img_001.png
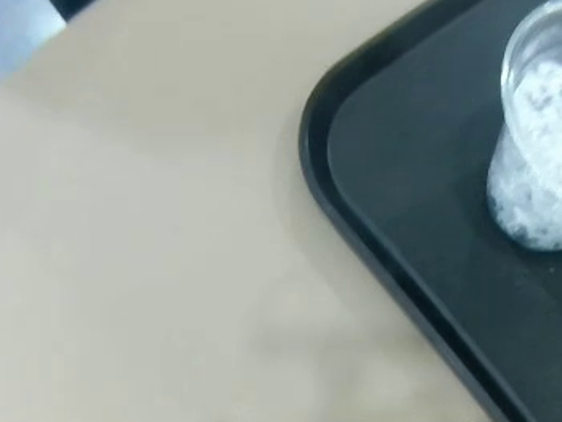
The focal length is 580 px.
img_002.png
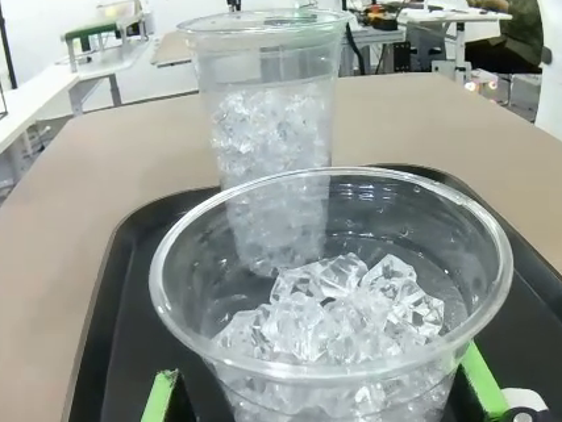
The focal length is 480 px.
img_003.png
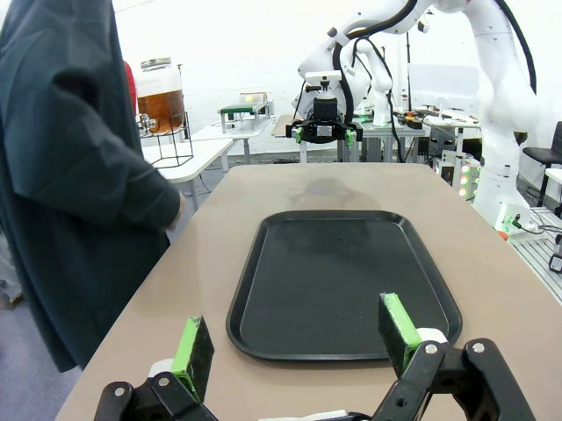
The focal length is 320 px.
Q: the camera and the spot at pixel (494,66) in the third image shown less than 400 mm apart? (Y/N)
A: N
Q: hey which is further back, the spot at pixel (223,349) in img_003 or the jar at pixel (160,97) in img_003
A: the jar at pixel (160,97) in img_003
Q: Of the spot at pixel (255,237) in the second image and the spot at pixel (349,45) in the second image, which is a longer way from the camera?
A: the spot at pixel (349,45) in the second image
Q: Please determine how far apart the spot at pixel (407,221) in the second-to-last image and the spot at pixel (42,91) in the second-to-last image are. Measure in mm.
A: 1019 mm
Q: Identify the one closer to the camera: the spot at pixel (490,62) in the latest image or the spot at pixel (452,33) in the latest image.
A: the spot at pixel (490,62) in the latest image
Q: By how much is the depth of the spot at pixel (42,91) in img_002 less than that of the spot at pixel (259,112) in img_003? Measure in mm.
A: 1804 mm
